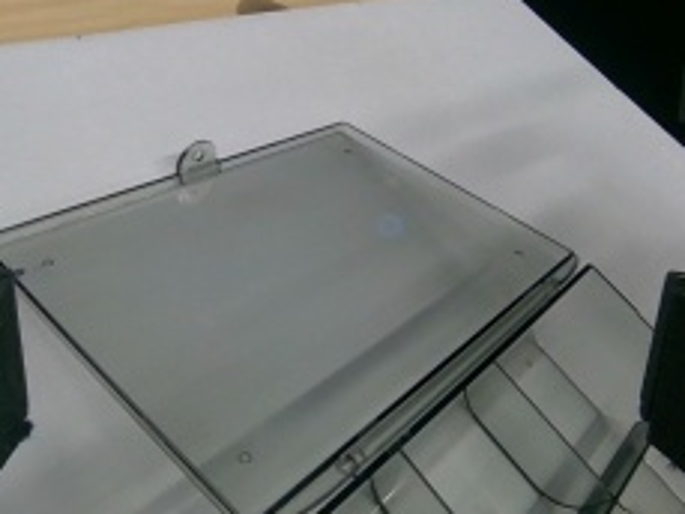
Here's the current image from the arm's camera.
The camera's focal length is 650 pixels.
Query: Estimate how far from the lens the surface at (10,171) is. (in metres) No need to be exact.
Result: 0.21 m from the camera.
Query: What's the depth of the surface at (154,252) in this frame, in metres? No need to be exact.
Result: 0.22 m from the camera.
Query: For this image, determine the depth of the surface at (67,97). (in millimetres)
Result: It's roughly 248 mm from the lens.
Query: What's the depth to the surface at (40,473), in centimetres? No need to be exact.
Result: 16 cm from the camera.
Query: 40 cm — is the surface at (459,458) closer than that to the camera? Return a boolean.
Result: True
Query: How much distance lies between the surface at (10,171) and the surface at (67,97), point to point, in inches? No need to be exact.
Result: Around 2 in, point to point.
